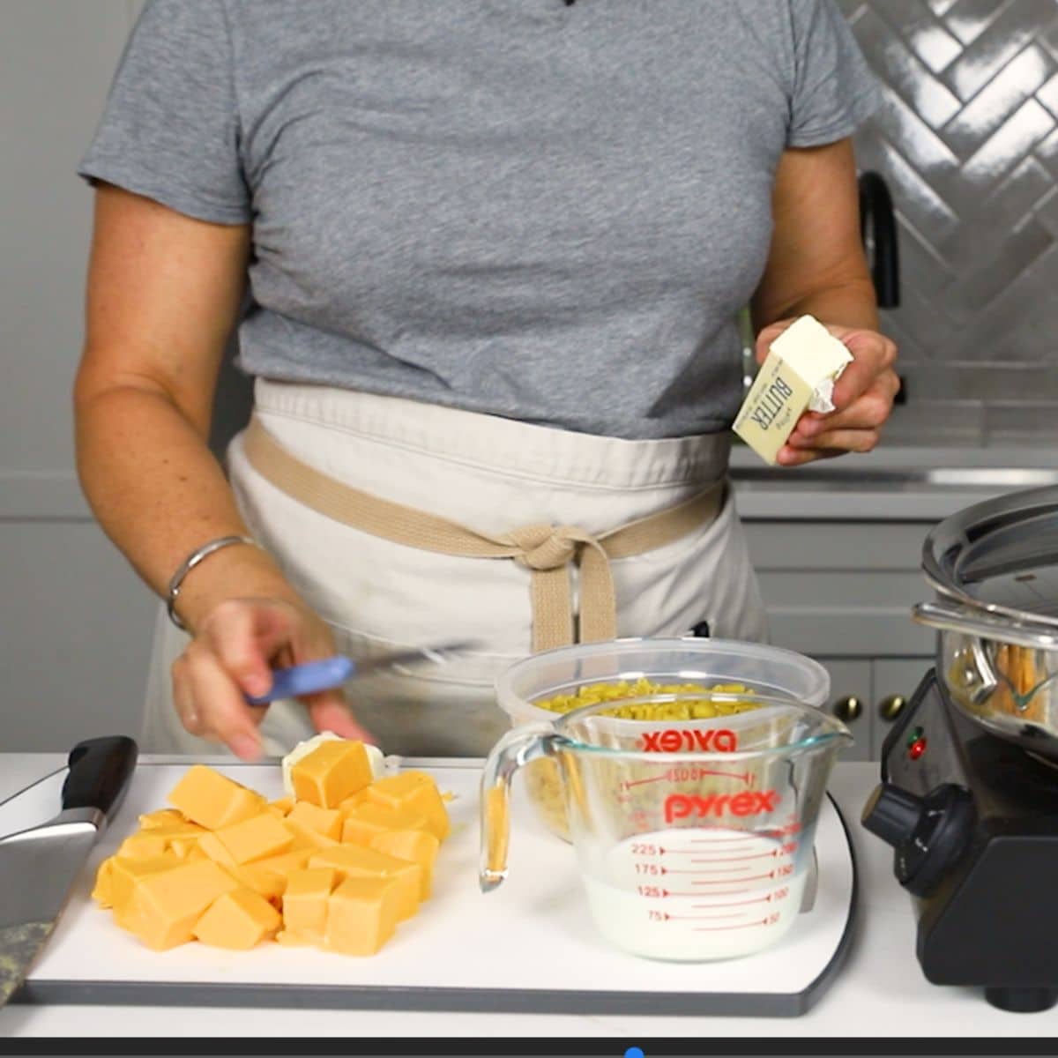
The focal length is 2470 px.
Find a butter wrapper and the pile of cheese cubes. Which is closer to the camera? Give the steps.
Butter wrapper: at (790, 385), depth ≈ 114.7 cm
Pile of cheese cubes: at (279, 857), depth ≈ 99.6 cm
Comparison: 99.6 < 114.7
Closer to the camera: pile of cheese cubes
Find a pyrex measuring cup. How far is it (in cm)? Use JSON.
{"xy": [681, 819], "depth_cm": 94.3}
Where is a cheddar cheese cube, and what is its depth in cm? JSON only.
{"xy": [175, 901], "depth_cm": 96.7}
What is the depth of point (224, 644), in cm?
109.0
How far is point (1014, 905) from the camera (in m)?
0.91
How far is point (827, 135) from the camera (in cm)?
135.4
